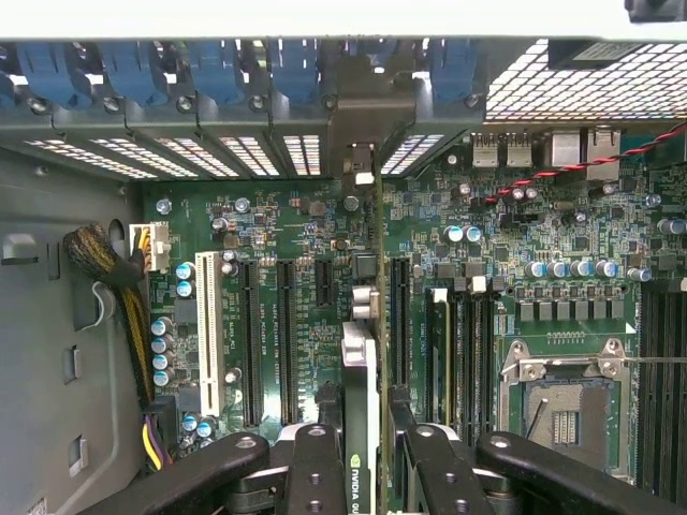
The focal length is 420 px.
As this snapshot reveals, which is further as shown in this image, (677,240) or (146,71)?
(677,240)

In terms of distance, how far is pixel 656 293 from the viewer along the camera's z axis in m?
0.237

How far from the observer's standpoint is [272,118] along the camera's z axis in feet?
0.391

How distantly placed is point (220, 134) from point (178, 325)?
0.435 feet

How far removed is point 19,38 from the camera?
8.0cm

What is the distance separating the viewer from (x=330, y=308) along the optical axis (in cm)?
23.1

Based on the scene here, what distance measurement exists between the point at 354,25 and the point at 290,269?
0.523 ft

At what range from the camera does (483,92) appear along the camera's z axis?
12.1 centimetres

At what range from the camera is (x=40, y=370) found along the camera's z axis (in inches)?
5.98

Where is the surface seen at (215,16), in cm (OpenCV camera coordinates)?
(-2.4, -4.7, 7.9)

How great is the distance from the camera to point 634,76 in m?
0.144

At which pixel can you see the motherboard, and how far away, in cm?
(291, 215), 22.8 cm

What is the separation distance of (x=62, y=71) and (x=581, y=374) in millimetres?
269

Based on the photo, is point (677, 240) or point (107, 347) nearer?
point (107, 347)

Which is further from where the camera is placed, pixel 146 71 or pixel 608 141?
pixel 608 141

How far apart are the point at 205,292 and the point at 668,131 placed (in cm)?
24.8

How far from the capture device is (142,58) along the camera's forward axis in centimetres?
10.3

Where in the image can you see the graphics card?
(361,370)

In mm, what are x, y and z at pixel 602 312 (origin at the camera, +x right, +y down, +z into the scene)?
(145, 28, 234)
